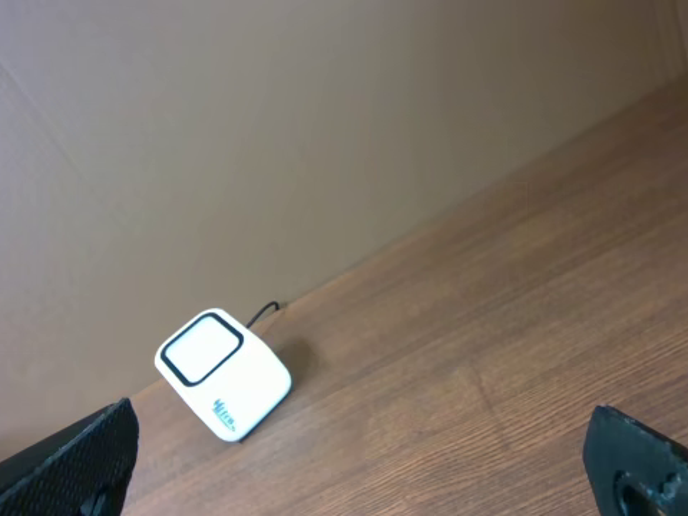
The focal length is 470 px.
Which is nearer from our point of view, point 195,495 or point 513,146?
point 195,495

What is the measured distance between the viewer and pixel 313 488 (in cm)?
34.6

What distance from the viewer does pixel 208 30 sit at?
1.694ft

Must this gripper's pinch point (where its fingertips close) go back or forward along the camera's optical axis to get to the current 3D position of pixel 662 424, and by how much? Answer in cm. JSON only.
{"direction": "forward", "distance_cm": 15.1}

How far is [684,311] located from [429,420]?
188mm

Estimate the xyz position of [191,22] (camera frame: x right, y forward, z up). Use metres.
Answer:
(-0.167, 0.511, 0.258)

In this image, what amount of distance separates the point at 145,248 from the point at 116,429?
1.838 ft

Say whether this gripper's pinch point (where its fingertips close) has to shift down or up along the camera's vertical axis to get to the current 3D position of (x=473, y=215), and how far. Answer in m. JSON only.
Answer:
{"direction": "up", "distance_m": 0.087}

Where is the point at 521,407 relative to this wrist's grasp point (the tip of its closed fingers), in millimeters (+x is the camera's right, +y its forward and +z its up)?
(115, 210, -65)

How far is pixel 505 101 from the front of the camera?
582 mm

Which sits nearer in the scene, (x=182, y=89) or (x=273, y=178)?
(x=182, y=89)

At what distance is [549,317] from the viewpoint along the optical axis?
1.182 feet

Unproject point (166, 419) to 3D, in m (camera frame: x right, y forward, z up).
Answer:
(-0.211, 0.562, -0.193)

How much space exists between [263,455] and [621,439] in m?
0.378

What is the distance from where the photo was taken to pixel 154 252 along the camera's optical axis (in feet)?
1.999

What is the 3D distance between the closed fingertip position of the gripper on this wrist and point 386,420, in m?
0.286

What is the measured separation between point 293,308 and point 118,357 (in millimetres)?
262

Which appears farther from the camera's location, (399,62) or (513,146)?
(513,146)

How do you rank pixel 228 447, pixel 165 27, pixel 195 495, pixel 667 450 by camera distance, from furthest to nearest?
pixel 165 27 > pixel 228 447 > pixel 195 495 > pixel 667 450

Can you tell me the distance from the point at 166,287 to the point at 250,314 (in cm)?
11.6

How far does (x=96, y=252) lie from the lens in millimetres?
601

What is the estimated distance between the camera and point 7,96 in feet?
1.709

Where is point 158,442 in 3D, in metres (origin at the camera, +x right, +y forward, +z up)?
(-0.208, 0.527, -0.207)

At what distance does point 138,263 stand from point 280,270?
183 mm

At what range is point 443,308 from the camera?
17.55 inches

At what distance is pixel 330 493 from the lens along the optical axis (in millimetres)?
332

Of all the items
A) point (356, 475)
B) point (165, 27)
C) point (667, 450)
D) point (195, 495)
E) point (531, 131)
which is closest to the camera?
point (667, 450)
